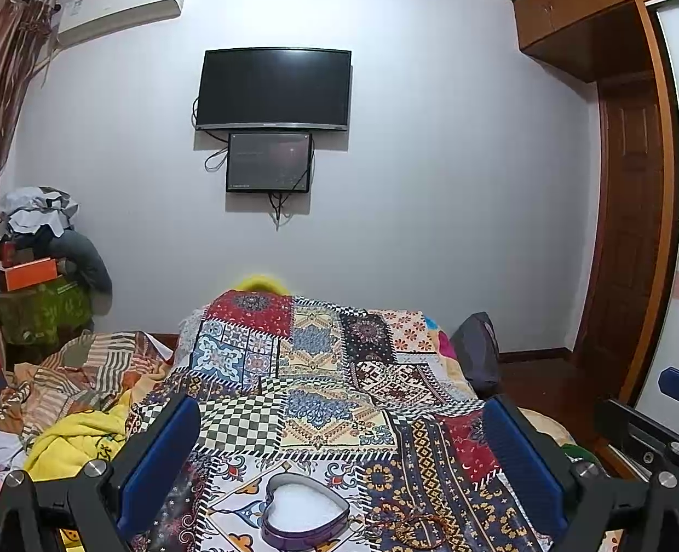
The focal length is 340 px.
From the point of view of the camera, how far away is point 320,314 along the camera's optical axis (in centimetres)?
99.2

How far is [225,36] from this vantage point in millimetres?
1343

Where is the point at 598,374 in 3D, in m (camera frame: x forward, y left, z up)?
(1.602, -1.647, -0.587)

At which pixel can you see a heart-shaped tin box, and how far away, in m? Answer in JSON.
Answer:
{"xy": [305, 511], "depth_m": 0.303}

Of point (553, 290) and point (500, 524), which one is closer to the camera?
point (500, 524)

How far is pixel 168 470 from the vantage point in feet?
0.259

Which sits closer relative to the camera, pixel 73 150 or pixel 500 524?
pixel 500 524

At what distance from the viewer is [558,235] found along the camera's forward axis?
1797 millimetres

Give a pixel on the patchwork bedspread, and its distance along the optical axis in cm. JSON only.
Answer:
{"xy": [318, 419], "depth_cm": 48.0}

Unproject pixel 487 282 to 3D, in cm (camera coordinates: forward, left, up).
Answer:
(180.1, -84.8, -2.6)

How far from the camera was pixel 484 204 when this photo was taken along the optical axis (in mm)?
1697

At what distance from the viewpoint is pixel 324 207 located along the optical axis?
1607mm

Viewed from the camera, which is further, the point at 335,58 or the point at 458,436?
the point at 335,58

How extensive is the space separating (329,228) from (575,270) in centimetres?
166.6

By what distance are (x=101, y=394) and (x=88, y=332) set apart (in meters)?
0.933

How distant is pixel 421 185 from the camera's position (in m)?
1.635

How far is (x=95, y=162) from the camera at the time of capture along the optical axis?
1380mm

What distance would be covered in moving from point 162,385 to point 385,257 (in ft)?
4.172

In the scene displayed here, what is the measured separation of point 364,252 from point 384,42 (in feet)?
3.744
